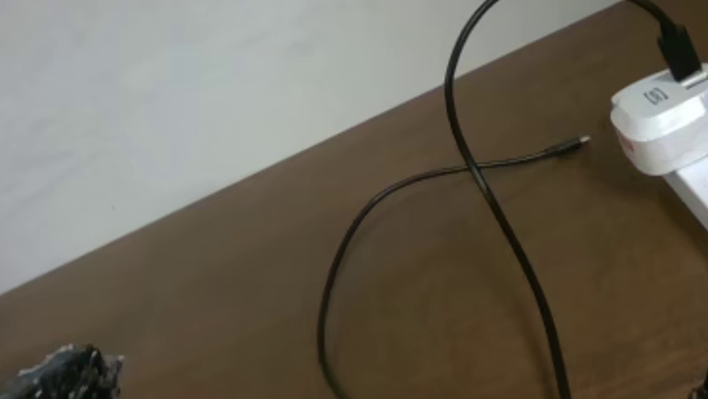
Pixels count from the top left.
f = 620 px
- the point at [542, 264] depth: 34.9 centimeters
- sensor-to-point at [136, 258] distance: 64.1 centimeters
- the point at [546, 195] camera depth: 39.4 centimeters
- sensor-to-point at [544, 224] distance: 37.4 centimeters
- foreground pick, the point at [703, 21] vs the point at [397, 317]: The point at [397, 317]
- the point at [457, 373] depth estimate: 32.1 centimeters
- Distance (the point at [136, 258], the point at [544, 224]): 42.8 centimeters
